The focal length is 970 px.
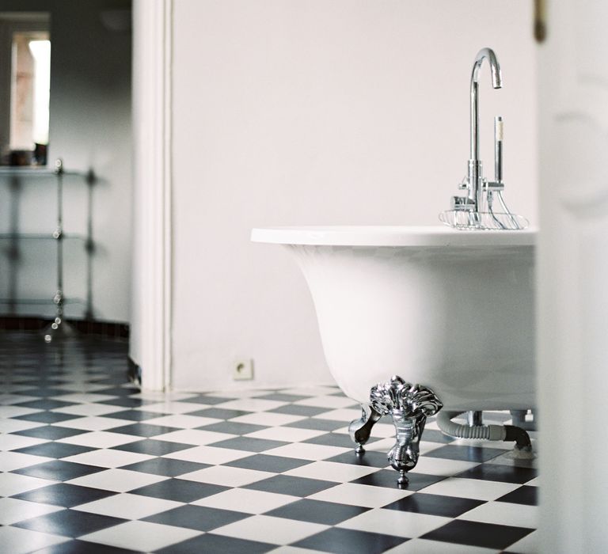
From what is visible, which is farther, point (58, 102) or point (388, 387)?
point (58, 102)

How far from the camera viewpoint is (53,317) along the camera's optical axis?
6738mm

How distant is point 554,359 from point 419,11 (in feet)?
10.5

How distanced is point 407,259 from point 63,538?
1.14 meters

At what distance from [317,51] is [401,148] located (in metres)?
0.57

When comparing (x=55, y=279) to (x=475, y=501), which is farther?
(x=55, y=279)

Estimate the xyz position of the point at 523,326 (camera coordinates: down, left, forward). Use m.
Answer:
(0.14, -0.62, 2.75)

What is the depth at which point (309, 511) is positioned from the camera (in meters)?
2.40

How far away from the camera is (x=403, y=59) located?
14.3 feet

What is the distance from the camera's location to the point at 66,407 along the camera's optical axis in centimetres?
386

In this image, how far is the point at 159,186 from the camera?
4.14m

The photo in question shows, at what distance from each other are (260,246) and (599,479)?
289cm

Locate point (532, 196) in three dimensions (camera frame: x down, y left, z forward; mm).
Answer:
(-359, -1021, 4348)

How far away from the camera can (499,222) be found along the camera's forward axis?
10.3 feet

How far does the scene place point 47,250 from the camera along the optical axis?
680 cm

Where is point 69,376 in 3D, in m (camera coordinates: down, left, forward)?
(0.48, 1.13, 4.68)

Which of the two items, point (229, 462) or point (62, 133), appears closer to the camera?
point (229, 462)

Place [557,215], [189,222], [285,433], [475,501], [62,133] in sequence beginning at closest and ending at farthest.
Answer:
[557,215] < [475,501] < [285,433] < [189,222] < [62,133]

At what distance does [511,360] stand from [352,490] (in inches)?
23.0

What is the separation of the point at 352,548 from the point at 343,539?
6cm

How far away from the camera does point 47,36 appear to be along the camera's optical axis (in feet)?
22.4

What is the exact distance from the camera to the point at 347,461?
296 centimetres

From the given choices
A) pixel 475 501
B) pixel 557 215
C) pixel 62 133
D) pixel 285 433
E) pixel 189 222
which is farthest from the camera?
pixel 62 133
